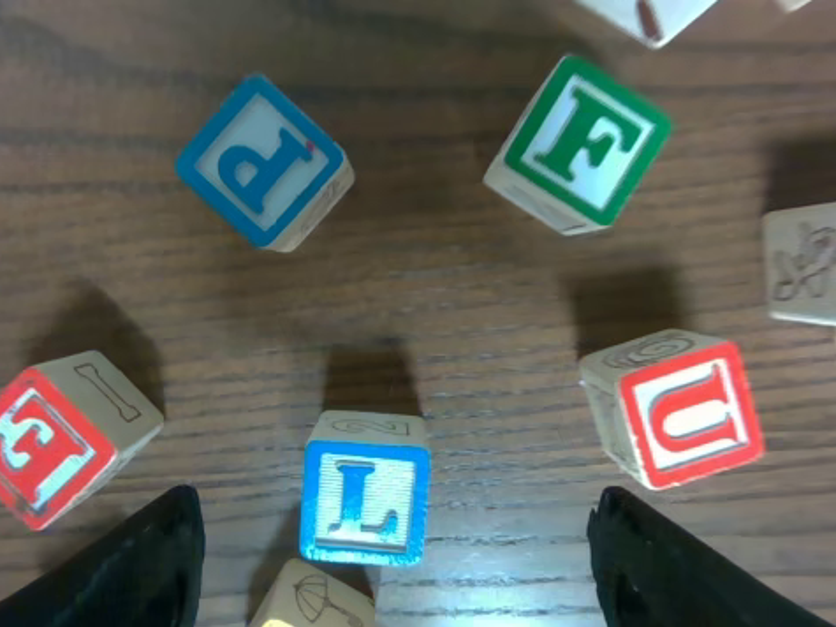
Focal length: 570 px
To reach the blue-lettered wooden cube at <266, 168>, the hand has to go left.
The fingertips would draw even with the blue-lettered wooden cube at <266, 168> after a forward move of 6 cm.
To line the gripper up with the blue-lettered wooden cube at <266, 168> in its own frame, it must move 5 cm up.
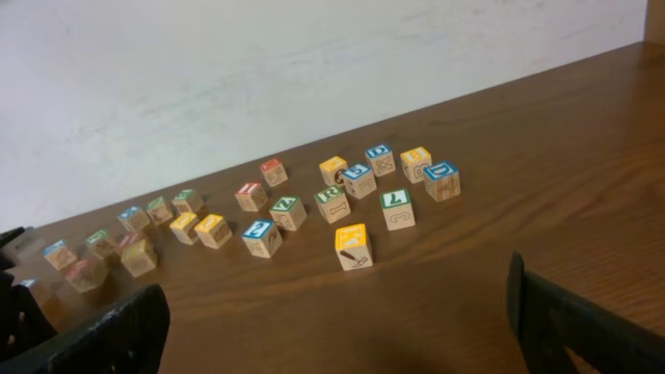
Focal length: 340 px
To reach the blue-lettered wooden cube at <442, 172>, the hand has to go right.
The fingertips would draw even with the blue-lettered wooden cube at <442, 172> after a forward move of 27 cm.
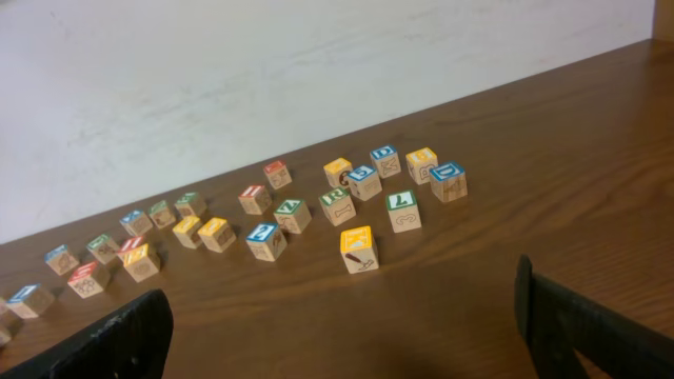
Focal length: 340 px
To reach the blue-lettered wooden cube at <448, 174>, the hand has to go right.
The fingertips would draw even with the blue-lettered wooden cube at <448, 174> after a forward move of 27 cm.
